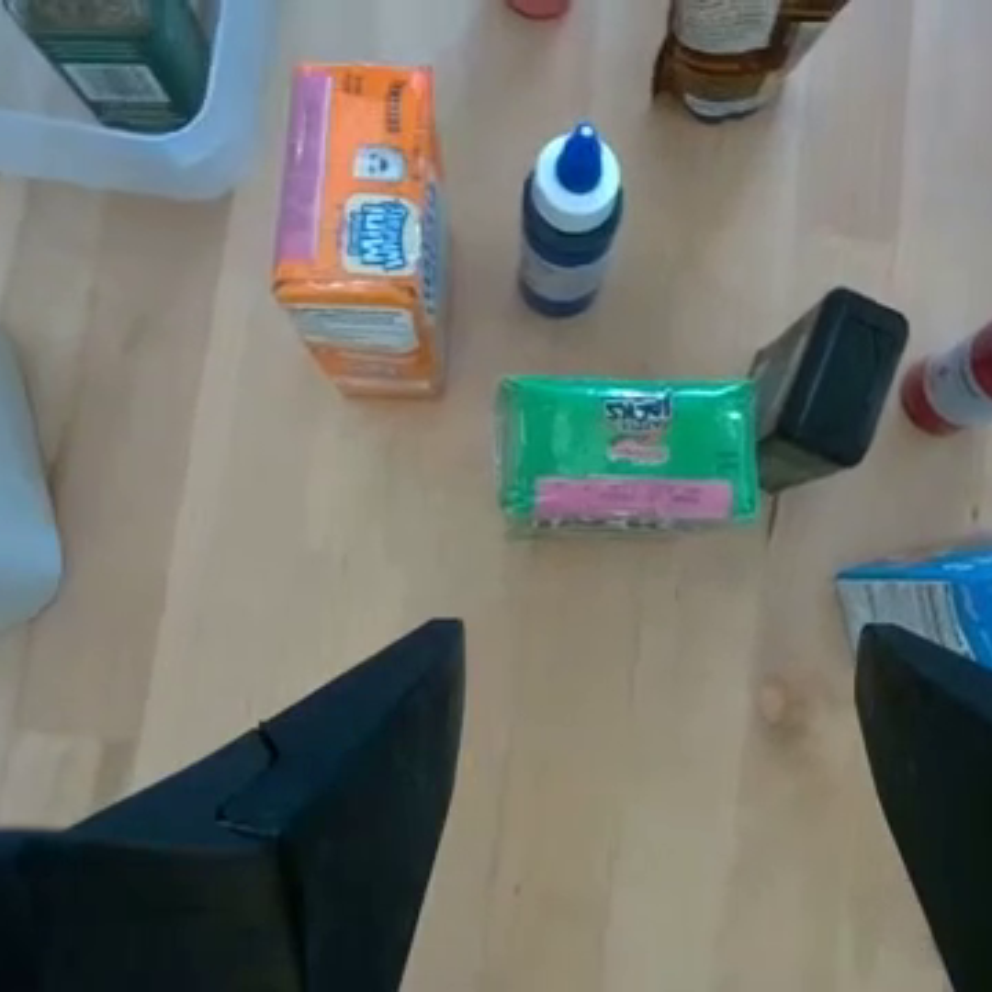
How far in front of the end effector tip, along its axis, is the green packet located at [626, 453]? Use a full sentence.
The forward distance from the fingertips along the gripper's pointing direction to the green packet located at [626, 453] is 13.6 centimeters.
